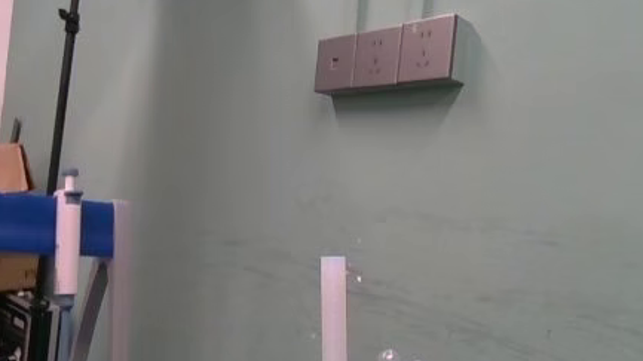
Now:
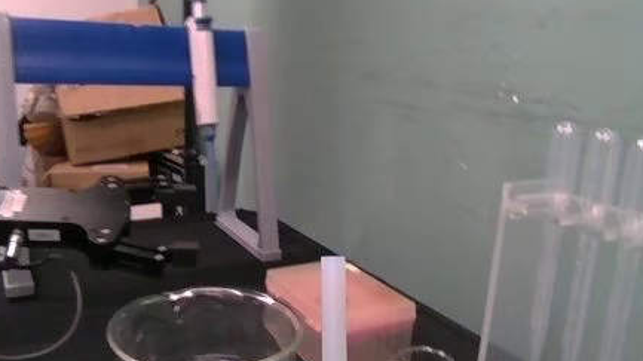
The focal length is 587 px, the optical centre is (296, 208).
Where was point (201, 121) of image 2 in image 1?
[60, 290]
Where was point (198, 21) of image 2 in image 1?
[68, 194]
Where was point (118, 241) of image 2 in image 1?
out of view
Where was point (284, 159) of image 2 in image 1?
[138, 312]
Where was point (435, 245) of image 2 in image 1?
out of view
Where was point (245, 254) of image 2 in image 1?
out of view
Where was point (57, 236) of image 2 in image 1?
out of view
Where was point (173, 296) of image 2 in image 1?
out of view
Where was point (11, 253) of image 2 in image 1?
out of view
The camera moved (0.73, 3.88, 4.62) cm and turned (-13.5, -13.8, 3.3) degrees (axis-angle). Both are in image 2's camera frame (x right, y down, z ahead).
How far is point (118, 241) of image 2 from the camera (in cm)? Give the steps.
Match in image 1: out of view, so can't triangulate
Estimated depth ≈ 41.7 cm
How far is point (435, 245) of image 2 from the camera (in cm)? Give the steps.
Match in image 1: out of view, so can't triangulate
Estimated depth ≈ 97.7 cm
